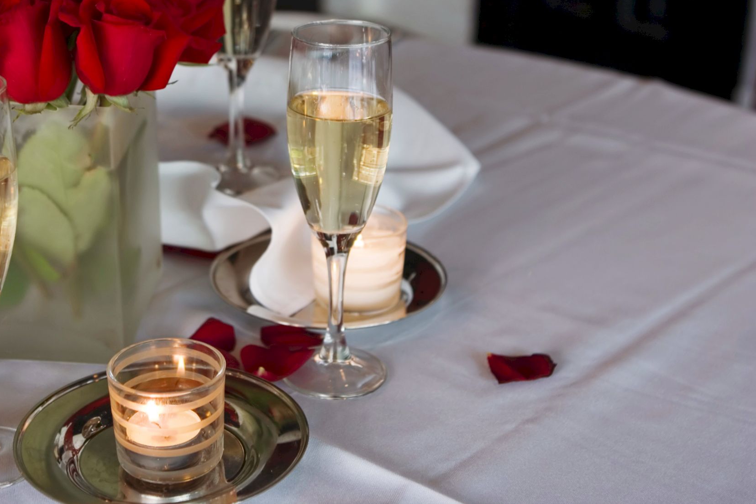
**please estimate depth for the frosted glass vase located at (68, 241)
1) 173.1 centimeters 2) 359.6 centimeters 3) 83.3 centimeters**
3

**In this picture, how far from the camera is the surface at (652, 177)?
1) 111.8 centimeters 2) 55.0 centimeters**
1

**Find the depth of the glass votive holder located at (167, 408).
1) 17.5 centimeters 2) 35.5 centimeters 3) 146.0 centimeters 4) 72.0 centimeters**
4

**I need the depth offset of the surface at (655, 216) relative to the surface at (343, 234), please.
1) 22.1 centimeters 2) 37.2 centimeters**
1

**From this vantage point, how far off is the silver tray located at (96, 470)?
1) 148.1 centimeters 2) 585.6 centimeters 3) 74.5 centimeters 4) 294.5 centimeters**
3

**Estimate the camera's range to the round silver plate located at (315, 314).
1) 295.8 centimeters 2) 163.5 centimeters 3) 90.4 centimeters 4) 535.2 centimeters**
3

**Has the surface at (754, 325) got more than 47 centimeters of space between it and the camera?
1) Yes 2) No**
1

**The round silver plate located at (315, 314) and the silver tray located at (96, 470): distance?
1) 20.1 centimeters 2) 7.9 centimeters 3) 12.6 centimeters 4) 32.1 centimeters**
1

